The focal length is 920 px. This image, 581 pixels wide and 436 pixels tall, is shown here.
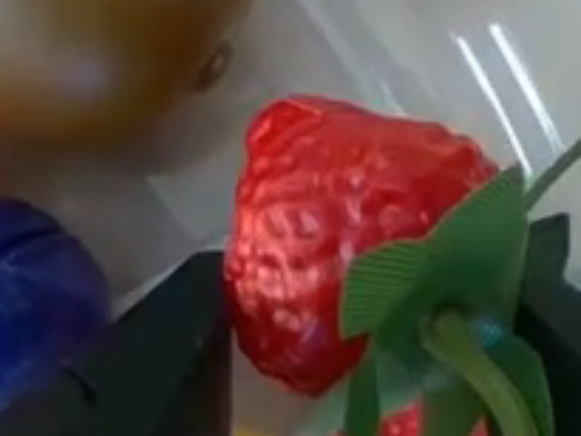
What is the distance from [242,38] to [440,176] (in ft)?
0.23

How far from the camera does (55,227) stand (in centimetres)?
12.6

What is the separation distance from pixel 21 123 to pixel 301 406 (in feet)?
0.17

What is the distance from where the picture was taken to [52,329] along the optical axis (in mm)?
118

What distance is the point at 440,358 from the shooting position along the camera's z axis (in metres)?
0.09

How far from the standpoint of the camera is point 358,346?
89mm

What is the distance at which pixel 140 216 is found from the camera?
5.98 inches

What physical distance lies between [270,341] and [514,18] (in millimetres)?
84

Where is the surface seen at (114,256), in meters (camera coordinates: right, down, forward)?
(-0.029, 0.006, 0.151)

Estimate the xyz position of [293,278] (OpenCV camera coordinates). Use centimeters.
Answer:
(0.0, 0.6, 9.0)

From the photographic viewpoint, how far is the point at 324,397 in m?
0.09

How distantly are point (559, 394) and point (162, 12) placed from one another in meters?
0.07

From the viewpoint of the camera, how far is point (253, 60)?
0.500ft

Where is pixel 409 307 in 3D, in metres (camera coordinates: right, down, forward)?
(0.011, 0.008, 0.087)

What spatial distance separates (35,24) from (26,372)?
0.04 metres

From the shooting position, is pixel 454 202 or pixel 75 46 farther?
pixel 75 46

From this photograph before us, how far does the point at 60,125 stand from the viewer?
0.12 meters

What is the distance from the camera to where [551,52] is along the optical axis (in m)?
0.15
